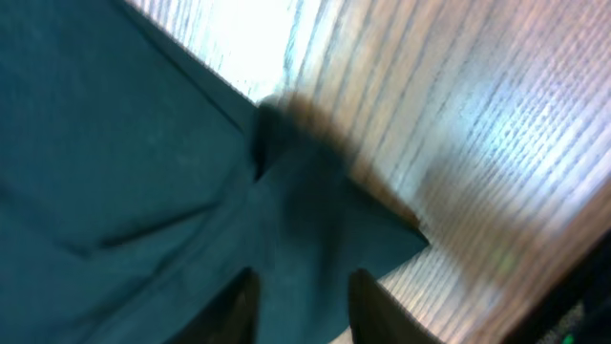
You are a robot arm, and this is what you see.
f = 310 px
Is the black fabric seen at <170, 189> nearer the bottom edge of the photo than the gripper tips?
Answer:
No.
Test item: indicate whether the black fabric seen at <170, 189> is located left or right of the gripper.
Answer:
The side of the gripper that the black fabric seen at <170, 189> is on is the left.
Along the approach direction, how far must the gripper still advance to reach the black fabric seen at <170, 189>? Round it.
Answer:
Ignoring sideways offset, the black fabric seen at <170, 189> is ahead of the fingertips along the tool axis by 0.10 m.
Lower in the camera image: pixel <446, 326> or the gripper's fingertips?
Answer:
Pixel <446, 326> is lower in the camera image.
